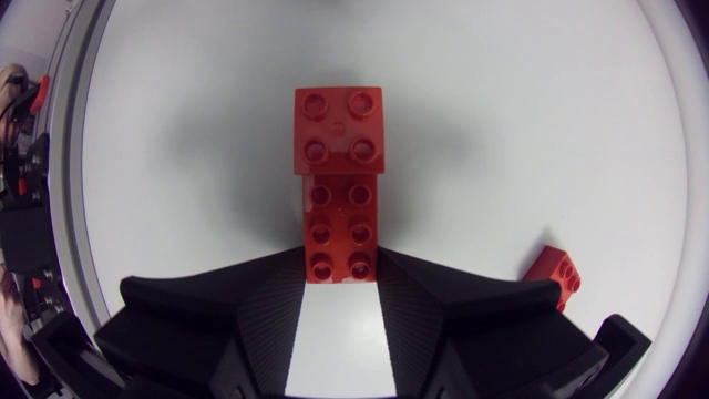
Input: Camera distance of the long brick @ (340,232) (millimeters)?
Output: 105 mm
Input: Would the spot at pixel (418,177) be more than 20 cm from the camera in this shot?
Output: no
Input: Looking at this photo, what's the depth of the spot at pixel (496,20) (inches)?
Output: 4.3 in
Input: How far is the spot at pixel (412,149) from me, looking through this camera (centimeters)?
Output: 11.3 cm
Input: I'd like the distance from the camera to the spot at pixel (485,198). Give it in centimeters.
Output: 11.2 cm
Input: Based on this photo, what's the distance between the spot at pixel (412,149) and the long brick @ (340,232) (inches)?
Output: 2.0 in
